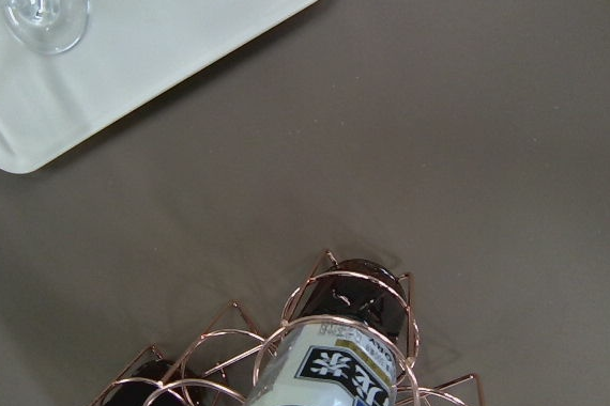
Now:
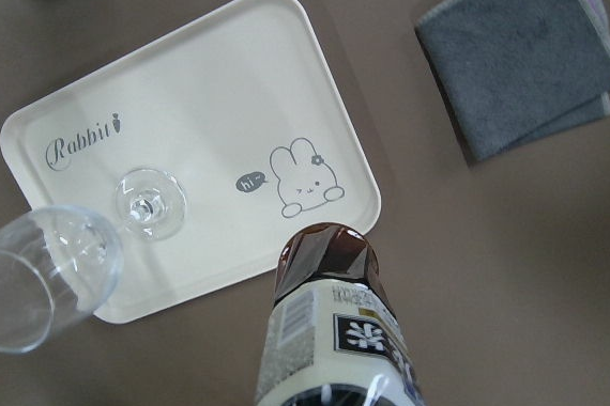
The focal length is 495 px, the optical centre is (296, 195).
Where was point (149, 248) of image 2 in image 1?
[51, 65]
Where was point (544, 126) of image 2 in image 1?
out of view
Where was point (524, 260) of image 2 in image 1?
[559, 13]
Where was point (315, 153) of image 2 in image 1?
out of view
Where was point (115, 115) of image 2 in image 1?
out of view
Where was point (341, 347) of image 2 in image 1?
on the gripper
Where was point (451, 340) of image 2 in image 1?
[461, 151]
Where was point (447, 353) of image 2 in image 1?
[458, 171]
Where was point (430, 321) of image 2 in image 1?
[430, 125]
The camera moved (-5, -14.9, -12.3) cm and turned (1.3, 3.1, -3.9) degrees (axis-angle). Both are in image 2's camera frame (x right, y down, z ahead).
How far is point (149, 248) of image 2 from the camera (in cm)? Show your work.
Same point in image 1: (51, 65)
Lens distortion: small
With the camera's turn undone = (51, 65) rotated by (-1.3, -3.1, 3.9) degrees = (28, 56)
Disparity in y = 56 - 248 = -192 px
Pixels from centre = 56 - 195 = -139 px
Depth = (focal length × move down - pixels from centre × move ahead) / disparity = (495 × (-14.9) - (-139) × (-12.3)) / (-192) = (-7375.5 - 1709.7) / (-192) = -9085.2 / (-192) = 47.3 cm
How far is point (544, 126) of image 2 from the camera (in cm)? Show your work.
Same point in image 1: out of view, so can't triangulate
Depth ≈ 39.6 cm
